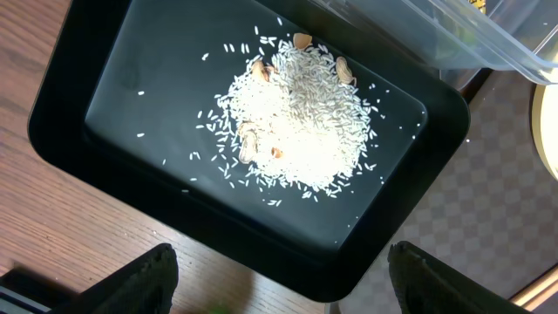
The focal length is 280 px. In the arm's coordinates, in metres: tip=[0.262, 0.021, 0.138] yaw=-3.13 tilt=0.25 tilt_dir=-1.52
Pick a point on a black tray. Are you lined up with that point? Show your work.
Black tray: pixel (302, 241)
Going straight down, the gripper lands at: (281, 163)
Error right in the picture ≈ 0.019 m
Error up in the picture ≈ -0.073 m
Picture right, in the arm's axes = (cos(yaw), sin(yaw)) = (cos(-3.13), sin(-3.13)) = (-1.000, -0.012)
Picture up, in the arm's axes = (-sin(yaw), cos(yaw)) = (0.012, -1.000)
Move = error right * picture right + error up * picture up = 0.019 * (-1.000, -0.012) + (-0.073) * (0.012, -1.000) = (-0.020, 0.073) m
Target = tip + move = (0.262, 0.021) + (-0.020, 0.073) = (0.242, 0.094) m
Distance to move = sqrt((-0.020)^2 + 0.073^2) = 0.076 m
Lined up (within 0.02 m)? 0.076 >= 0.02, so no
